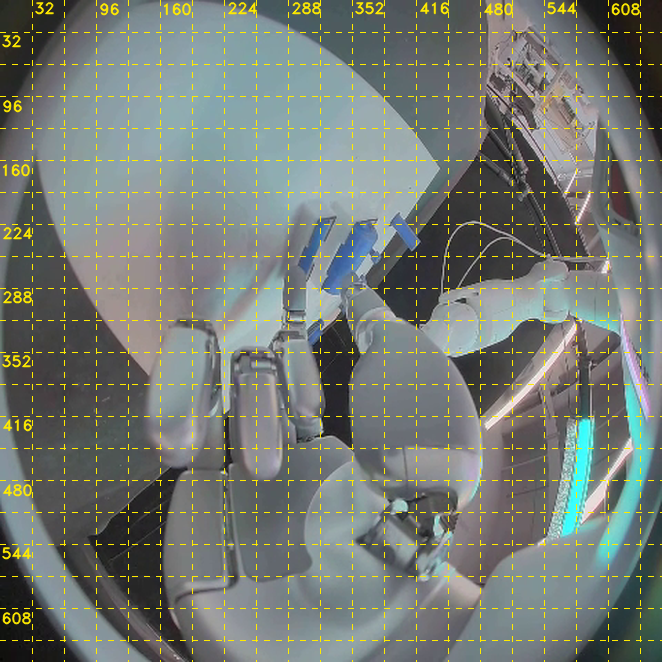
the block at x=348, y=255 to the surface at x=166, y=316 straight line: 12.9 cm
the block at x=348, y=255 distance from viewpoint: 14.3 cm
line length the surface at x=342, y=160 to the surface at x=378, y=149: 3.7 cm
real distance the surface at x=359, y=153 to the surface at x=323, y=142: 3.7 cm
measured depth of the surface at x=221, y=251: 8.0 cm
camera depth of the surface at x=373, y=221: 14.0 cm
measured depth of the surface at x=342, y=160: 9.5 cm
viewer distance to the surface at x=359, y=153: 9.9 cm
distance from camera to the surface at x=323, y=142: 7.5 cm
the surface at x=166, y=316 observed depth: 7.4 cm
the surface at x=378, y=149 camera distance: 10.7 cm
